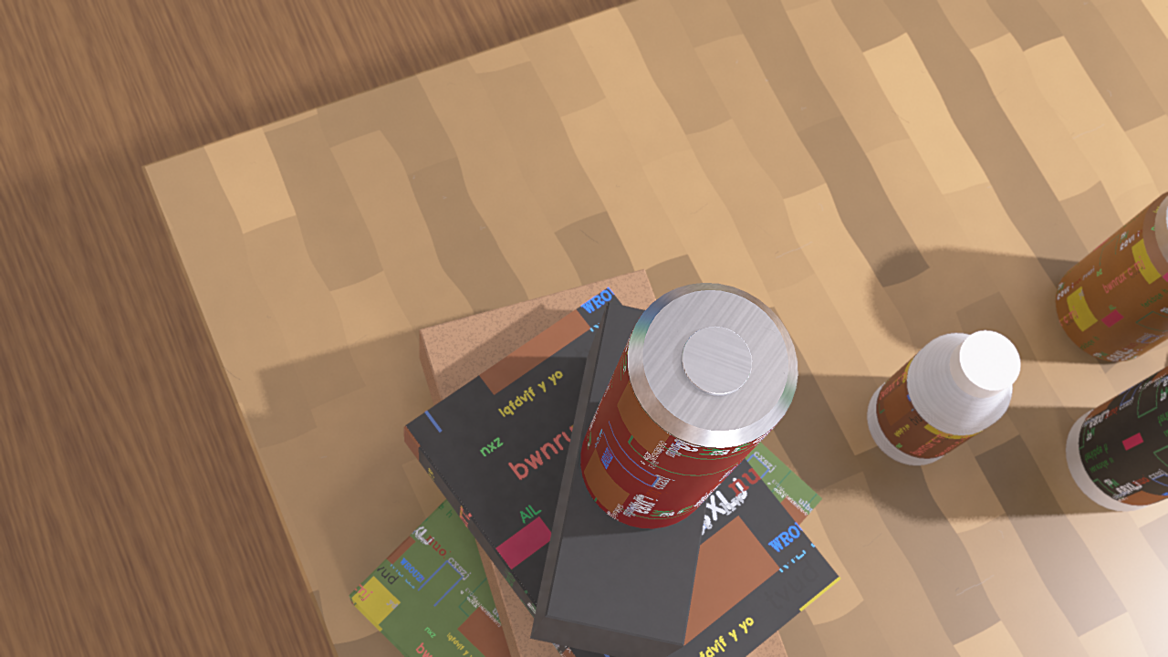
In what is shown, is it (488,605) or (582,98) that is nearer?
(488,605)

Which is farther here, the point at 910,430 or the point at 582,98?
the point at 582,98

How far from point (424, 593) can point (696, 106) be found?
33.1 cm

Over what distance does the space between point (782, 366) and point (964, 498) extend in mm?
360

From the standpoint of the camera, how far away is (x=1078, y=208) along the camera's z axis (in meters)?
0.786

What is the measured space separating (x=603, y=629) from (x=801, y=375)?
0.272 m

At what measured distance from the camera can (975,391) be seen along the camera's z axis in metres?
0.627

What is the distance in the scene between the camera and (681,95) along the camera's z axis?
0.780 m

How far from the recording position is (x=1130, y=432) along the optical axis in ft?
2.182

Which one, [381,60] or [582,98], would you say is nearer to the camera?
[582,98]

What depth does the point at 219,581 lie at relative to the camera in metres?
1.384

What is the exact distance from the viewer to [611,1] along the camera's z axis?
5.525ft

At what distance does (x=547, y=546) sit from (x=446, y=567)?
83 millimetres

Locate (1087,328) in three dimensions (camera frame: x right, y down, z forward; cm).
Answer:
(28.1, 0.0, 73.1)

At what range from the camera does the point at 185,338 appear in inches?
57.82

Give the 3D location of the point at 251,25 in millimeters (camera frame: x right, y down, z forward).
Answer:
(-410, -374, 1612)

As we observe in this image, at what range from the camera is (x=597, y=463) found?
0.476 meters
